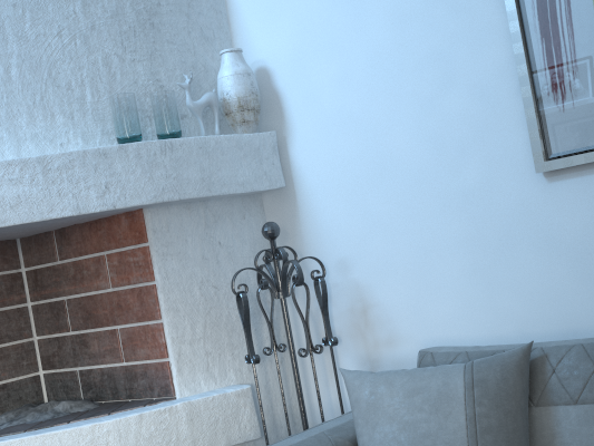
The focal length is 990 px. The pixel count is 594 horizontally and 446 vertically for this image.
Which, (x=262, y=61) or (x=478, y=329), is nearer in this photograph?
(x=478, y=329)

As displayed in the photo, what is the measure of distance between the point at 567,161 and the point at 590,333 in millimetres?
565

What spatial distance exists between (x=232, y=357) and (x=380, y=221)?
77 centimetres

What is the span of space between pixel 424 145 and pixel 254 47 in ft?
2.90

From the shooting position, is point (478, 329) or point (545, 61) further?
point (478, 329)

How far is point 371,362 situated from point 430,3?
1343 mm

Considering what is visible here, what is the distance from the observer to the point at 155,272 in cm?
366

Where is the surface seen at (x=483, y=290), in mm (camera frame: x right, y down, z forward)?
(646, 234, 3418)

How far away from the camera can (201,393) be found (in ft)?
12.1

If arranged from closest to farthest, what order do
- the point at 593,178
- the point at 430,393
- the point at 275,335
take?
1. the point at 430,393
2. the point at 593,178
3. the point at 275,335

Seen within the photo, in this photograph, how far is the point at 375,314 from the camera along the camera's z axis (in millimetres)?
3718

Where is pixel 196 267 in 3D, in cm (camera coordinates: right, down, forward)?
(-38, 17, 375)

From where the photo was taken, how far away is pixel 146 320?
3696mm

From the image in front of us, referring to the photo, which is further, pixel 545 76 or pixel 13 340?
pixel 13 340

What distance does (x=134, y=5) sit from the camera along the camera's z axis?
377cm

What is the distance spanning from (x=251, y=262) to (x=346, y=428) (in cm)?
127

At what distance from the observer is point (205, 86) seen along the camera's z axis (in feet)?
12.8

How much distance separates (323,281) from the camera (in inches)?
143

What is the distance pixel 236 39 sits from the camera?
403 centimetres

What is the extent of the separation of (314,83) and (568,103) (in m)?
1.05

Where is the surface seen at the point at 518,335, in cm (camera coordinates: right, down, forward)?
(75, 38, 335)

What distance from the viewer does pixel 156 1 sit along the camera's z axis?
12.5 feet

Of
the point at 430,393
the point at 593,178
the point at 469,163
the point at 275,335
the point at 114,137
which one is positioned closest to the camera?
the point at 430,393
